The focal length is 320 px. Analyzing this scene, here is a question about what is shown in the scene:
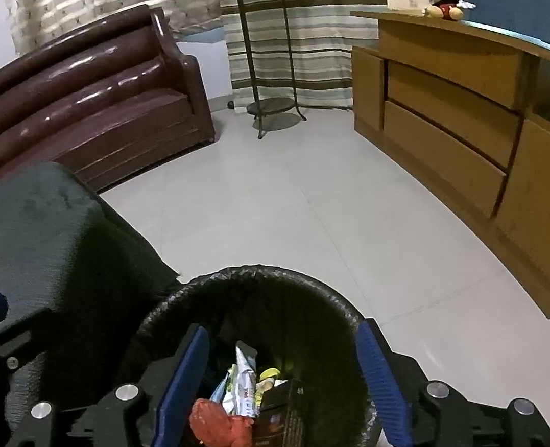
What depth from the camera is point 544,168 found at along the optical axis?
0.55 m

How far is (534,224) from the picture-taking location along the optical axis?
0.64m

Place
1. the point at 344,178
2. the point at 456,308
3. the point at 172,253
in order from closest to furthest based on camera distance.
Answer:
the point at 456,308 < the point at 172,253 < the point at 344,178

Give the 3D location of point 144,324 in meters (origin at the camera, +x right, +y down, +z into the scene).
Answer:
(-0.131, 0.098, 0.281)

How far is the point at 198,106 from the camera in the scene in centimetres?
160.4

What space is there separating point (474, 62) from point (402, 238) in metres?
0.61

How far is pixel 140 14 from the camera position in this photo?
63.05 inches

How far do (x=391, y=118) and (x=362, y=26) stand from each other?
0.72 meters

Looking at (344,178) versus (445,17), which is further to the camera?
(344,178)

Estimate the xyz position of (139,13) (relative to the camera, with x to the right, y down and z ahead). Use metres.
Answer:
(-0.894, -1.417, 1.595)

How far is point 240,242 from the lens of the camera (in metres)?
1.09

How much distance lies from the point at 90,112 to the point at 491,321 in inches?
87.67

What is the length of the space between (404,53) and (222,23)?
1.40 meters

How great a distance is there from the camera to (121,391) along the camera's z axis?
0.07m

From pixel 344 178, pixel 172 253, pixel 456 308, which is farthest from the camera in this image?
pixel 344 178

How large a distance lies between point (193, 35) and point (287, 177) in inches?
54.08

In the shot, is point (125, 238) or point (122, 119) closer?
point (125, 238)

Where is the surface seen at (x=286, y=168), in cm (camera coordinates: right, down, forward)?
(5.1, -25.1, 142.6)

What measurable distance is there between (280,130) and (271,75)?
41.6 centimetres

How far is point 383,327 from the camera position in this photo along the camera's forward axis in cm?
74.5

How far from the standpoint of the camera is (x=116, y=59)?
166.7 centimetres

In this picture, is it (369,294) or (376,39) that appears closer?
(369,294)

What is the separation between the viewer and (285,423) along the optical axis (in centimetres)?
23.6
